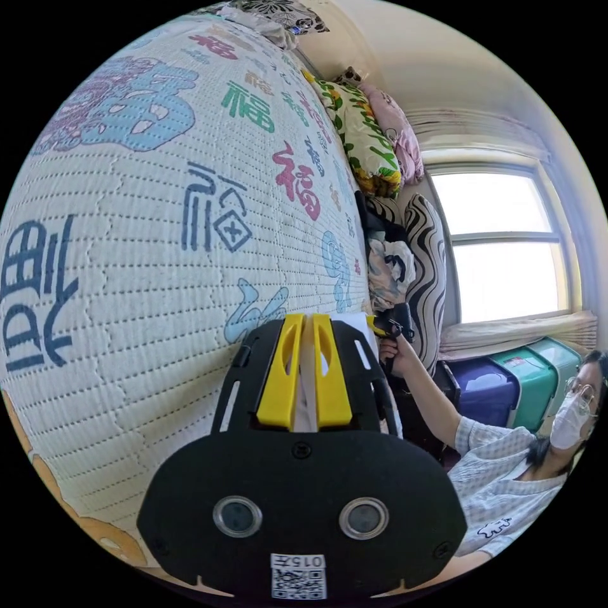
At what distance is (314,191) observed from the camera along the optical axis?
215 millimetres

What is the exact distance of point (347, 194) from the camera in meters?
0.405

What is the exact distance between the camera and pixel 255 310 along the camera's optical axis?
11.7 cm

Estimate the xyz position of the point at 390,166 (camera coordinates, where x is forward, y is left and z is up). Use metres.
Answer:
(0.592, -0.377, 0.609)

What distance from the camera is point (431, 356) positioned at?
19.93 inches

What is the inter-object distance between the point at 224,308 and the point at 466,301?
1339mm

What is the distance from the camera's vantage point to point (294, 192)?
0.170m

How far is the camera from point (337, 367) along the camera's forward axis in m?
0.079

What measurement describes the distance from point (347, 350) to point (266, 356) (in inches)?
1.64

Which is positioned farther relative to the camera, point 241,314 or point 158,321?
point 241,314

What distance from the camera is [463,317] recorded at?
0.861 m

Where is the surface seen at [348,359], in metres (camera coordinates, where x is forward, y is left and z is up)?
(0.083, -0.022, -0.027)

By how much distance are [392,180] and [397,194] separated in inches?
8.80

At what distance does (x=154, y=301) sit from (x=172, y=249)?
2.7cm

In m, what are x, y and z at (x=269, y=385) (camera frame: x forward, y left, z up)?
(0.072, 0.015, -0.035)

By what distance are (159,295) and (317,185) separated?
0.819 feet

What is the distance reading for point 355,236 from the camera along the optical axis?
1.326 feet

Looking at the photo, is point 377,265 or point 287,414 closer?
point 287,414

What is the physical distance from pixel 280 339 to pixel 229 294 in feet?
0.131

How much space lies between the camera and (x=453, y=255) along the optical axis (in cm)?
82.2

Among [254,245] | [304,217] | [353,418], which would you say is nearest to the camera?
[353,418]

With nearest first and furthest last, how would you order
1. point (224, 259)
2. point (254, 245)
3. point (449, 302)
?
point (224, 259) → point (254, 245) → point (449, 302)

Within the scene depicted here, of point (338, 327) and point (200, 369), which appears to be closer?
point (200, 369)
